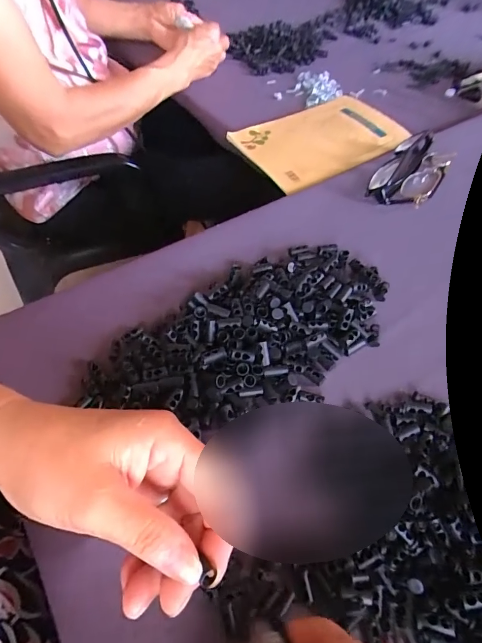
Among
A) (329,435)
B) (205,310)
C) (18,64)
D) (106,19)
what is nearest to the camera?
(329,435)

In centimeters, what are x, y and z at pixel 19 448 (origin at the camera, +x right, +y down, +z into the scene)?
(-10.2, 5.9, 17.9)

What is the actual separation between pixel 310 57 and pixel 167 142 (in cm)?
30.5

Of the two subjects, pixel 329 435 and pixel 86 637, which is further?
pixel 329 435

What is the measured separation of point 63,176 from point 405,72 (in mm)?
602

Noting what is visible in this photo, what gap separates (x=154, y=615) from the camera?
0.217m

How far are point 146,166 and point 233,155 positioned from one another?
150 mm

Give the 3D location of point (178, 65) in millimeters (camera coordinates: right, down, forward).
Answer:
(-92, -374, 568)

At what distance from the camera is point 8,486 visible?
0.583 ft

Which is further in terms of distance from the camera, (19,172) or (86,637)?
(19,172)

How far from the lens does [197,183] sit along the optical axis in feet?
2.250

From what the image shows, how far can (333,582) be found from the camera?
0.729 ft

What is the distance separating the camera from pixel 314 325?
12.33 inches

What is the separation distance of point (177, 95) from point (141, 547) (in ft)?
2.052

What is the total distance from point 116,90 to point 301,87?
0.293 metres

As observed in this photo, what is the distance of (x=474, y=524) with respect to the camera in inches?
8.85

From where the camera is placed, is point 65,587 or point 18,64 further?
point 18,64

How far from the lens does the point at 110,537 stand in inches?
6.80

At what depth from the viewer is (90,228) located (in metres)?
0.710

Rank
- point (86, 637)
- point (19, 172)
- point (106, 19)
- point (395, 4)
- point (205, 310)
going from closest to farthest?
point (86, 637), point (205, 310), point (19, 172), point (106, 19), point (395, 4)

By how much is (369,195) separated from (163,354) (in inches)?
11.69

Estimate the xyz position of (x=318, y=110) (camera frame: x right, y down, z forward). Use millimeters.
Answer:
(112, -303, 558)

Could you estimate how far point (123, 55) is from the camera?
71.8cm
